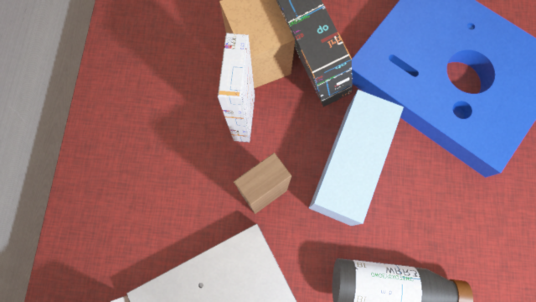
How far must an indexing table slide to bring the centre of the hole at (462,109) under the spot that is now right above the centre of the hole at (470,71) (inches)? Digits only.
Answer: 1.9
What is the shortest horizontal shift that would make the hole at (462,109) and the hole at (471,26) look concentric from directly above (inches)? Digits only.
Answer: 4.1
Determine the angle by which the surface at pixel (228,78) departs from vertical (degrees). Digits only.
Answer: 90
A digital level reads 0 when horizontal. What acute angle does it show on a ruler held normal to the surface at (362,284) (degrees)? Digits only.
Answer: 86
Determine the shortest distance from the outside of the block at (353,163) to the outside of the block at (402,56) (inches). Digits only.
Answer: 0.6
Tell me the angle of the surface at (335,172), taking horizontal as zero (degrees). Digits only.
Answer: 0
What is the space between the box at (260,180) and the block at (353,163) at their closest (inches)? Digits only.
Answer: 1.2
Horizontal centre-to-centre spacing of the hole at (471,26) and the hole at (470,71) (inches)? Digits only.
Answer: 2.3
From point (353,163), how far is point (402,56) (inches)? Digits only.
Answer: 5.8
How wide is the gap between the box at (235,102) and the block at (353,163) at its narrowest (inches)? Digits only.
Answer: 3.5
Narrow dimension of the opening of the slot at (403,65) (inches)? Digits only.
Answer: 0.4
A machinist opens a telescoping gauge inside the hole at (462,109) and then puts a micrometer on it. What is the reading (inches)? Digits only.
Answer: 0.8
